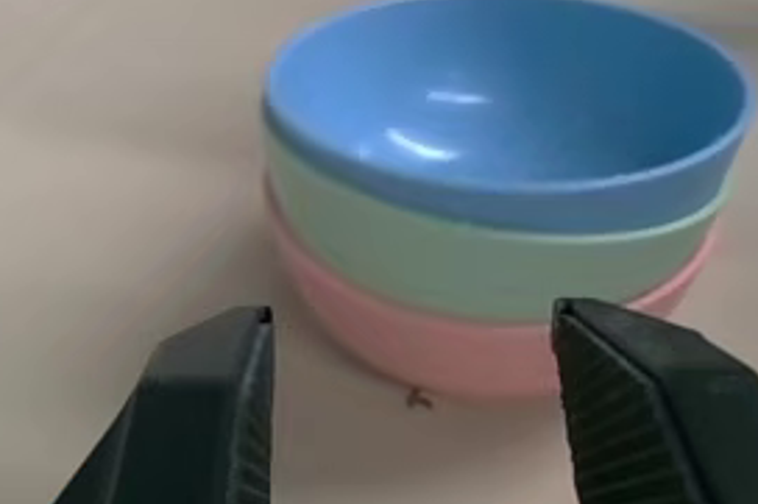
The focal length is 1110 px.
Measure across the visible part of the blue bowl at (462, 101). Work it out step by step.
Actual size ≈ 12.8 cm
Edge pixels: (271, 74), (740, 141)
Apparent size = √((740 − 271)² + (141 − 74)²) = 474 px
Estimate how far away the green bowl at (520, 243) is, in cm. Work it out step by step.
Actual size ≈ 10.3 cm
Edge pixels: (284, 216), (683, 262)
Apparent size = √((683 − 284)² + (262 − 216)²) = 402 px
Depth = focal length × actual size ÷ apparent size = 1110 × 10.3 ÷ 402 = 28.4 cm
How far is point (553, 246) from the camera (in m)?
0.261
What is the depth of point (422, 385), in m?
0.304
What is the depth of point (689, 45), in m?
0.319
